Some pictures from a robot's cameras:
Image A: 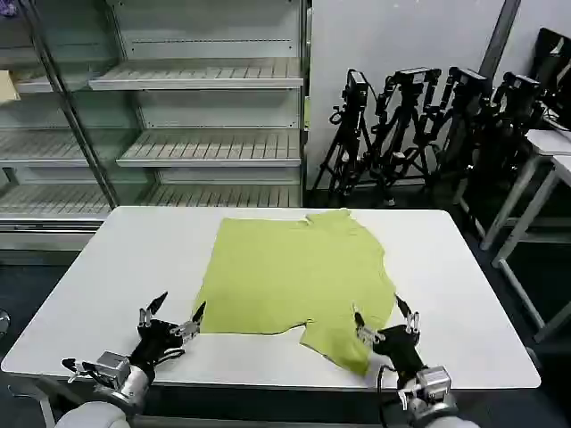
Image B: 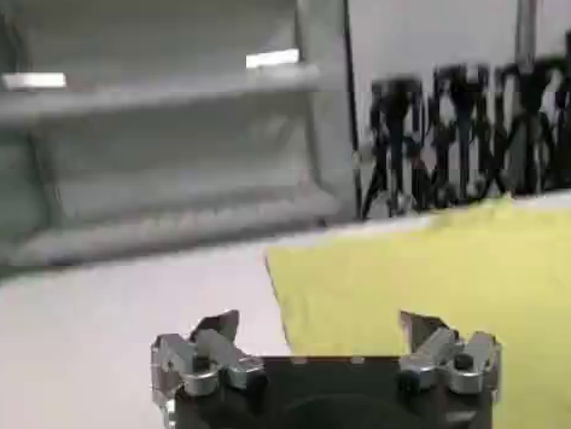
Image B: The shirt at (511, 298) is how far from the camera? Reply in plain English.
The shirt at (511, 298) sits about 0.349 metres away.
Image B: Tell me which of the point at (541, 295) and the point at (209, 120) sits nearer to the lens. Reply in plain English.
The point at (541, 295) is closer to the camera.
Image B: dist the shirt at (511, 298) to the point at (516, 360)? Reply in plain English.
roughly 0.091 metres
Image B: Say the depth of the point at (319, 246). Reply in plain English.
Around 0.513 metres.
